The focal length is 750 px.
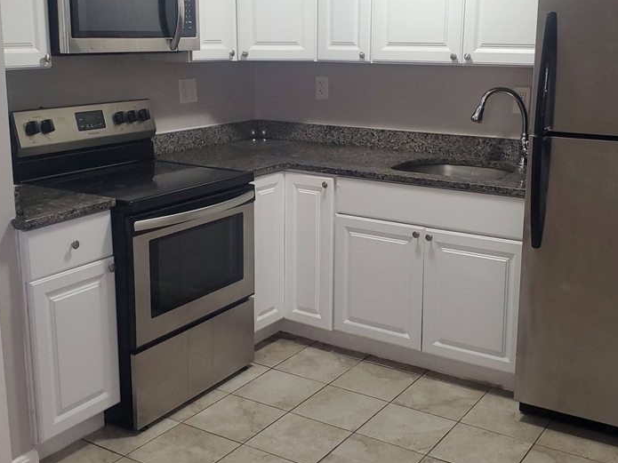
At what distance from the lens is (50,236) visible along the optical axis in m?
2.40

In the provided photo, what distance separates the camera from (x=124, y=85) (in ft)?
10.9

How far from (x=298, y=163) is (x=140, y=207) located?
3.15 feet

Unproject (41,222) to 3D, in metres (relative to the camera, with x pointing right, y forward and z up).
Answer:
(-0.83, 2.34, 0.03)

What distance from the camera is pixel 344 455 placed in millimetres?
2671

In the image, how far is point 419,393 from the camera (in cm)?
313

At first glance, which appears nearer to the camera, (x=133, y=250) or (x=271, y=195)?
(x=133, y=250)

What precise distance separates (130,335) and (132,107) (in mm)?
1097

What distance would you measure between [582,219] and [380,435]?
1074mm

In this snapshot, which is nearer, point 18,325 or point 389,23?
point 18,325

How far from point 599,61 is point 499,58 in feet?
1.99

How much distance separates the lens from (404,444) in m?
2.74

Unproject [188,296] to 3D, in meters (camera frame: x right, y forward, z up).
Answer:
(-0.45, 2.87, -0.24)

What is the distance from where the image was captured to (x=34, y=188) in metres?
2.70

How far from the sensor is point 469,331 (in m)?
3.09

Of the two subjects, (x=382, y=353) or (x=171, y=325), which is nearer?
(x=171, y=325)

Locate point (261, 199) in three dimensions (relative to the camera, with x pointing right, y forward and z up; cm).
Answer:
(-21, 329, 14)

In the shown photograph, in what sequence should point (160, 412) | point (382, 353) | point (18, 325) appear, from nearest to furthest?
point (18, 325) < point (160, 412) < point (382, 353)

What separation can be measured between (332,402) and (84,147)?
143 centimetres

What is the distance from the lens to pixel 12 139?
278cm

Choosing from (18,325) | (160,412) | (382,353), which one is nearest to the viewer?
(18,325)

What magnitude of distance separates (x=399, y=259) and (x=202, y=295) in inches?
33.7

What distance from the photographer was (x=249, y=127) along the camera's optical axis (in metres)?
4.08
